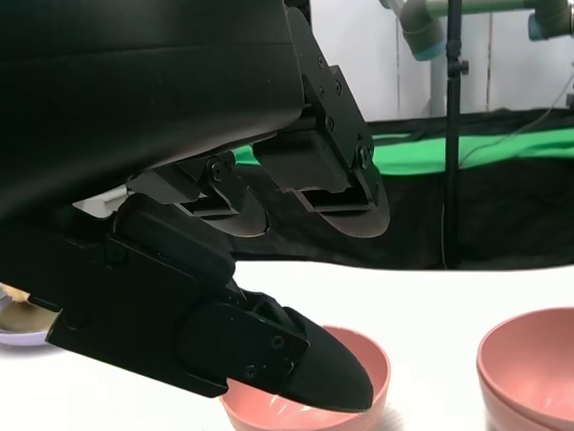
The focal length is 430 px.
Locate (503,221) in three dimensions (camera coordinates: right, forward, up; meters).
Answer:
(0.419, 0.805, -0.012)

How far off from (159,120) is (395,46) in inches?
87.75

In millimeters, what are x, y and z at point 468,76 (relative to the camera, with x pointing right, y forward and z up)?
(779, 1806, 599)

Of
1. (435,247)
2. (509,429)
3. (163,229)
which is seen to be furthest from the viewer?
(435,247)

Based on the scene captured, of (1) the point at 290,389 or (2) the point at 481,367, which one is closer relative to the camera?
(1) the point at 290,389

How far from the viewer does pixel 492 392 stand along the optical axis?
0.766 ft

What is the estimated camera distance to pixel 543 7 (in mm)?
1035

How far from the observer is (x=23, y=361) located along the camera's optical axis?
1.323ft

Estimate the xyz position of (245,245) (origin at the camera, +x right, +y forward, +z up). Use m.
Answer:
(-0.089, 0.949, -0.067)

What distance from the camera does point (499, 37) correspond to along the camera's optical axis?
172.8cm

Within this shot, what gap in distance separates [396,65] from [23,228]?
222.2cm

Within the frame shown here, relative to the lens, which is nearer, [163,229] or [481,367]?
[163,229]

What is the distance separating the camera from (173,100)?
0.063 meters

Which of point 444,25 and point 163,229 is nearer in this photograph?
point 163,229

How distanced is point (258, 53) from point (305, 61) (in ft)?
0.078

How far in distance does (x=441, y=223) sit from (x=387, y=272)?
1.111ft

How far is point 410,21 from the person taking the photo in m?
1.413

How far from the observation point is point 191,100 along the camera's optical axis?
0.065 metres

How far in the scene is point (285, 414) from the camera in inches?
12.29

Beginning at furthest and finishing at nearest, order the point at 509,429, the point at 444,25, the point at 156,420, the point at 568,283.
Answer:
the point at 444,25 → the point at 568,283 → the point at 156,420 → the point at 509,429

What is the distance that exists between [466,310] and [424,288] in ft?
0.212

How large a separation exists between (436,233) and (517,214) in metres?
0.155

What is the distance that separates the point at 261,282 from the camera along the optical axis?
53.3 centimetres
